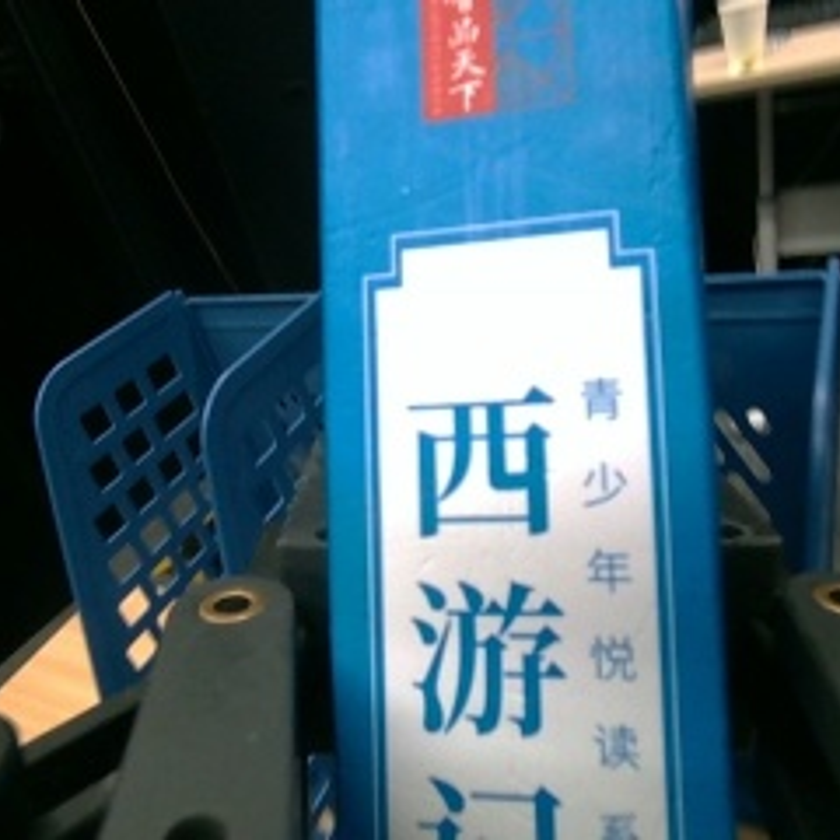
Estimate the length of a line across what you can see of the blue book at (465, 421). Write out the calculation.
Physical size ≈ 3.5 cm
Opposite edges: (328, 425), (710, 414)
Size in pixels = sqrt((710 - 328)^2 + (425 - 414)^2) = 382 px
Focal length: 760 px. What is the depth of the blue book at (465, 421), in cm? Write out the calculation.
Depth = focal length * physical size / size in pixels = 760 * 3.5 / 382 = 7.0 cm
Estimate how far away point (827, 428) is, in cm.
16.4
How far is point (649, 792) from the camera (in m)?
0.067
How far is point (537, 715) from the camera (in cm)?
6.9
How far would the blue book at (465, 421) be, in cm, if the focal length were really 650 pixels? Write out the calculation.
Depth = focal length * physical size / size in pixels = 650 * 3.5 / 382 = 6.0 cm
